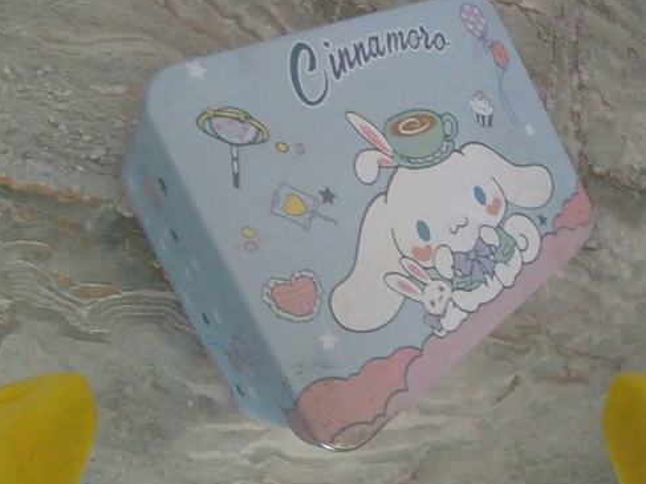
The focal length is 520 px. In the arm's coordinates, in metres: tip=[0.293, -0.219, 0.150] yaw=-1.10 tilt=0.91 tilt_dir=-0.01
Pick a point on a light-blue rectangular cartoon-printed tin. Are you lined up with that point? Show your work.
Light-blue rectangular cartoon-printed tin: at (353, 190)
Where the gripper would land, going straight down: (172, 393)
Error right in the image ≈ 0.036 m
Error up in the image ≈ 0.067 m
Image right, in the arm's axes = (cos(yaw), sin(yaw)) = (cos(-1.10), sin(-1.10)) = (0.454, -0.891)
Image up, in the arm's axes = (-sin(yaw), cos(yaw)) = (0.891, 0.454)
Move = error right · image right + error up · image up = 0.036 · (0.454, -0.891) + 0.067 · (0.891, 0.454) = (0.076, -0.002) m
Target = tip + move = (0.293, -0.219) + (0.076, -0.002) = (0.369, -0.221) m
Length of the move = √(0.076² + (-0.002)²) = 0.076 m
Lined up (within 0.02 m)? 0.076 ≥ 0.02, so no
